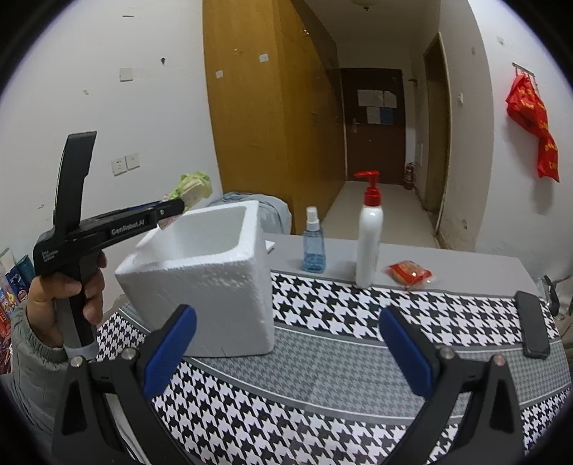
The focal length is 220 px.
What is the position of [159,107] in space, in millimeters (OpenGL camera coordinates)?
(-762, 810, -961)

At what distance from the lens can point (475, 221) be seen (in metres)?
1.018

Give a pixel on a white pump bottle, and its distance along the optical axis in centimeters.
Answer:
(368, 243), 32.8 centimeters

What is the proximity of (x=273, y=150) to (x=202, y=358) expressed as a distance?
52.75 inches

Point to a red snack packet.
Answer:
(408, 274)

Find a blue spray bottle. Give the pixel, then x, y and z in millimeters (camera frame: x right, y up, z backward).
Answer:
(313, 247), at (48, -8, -409)

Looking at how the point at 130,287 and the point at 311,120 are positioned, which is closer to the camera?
the point at 130,287

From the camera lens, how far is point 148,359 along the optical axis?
62mm

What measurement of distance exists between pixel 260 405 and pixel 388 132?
3.887m

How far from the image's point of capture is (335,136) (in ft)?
8.666

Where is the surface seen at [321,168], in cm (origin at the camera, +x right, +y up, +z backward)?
(35.0, 76.7, -213.9)

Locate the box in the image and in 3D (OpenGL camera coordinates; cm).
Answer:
(215, 286), at (-7.2, -4.4, -21.0)

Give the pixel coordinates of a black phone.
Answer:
[533, 329]

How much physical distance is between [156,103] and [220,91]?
0.504 m

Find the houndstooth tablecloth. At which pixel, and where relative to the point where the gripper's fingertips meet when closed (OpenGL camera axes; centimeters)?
(322, 376), offset (4.3, -13.3, -11.1)

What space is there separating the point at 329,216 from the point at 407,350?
246.2cm

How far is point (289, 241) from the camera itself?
0.545 metres

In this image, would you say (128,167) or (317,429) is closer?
(317,429)

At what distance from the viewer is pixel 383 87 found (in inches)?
104.55

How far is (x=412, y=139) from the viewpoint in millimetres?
2907

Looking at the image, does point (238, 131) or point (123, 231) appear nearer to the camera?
point (123, 231)

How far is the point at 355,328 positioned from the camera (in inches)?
11.86

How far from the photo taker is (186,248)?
35.5cm
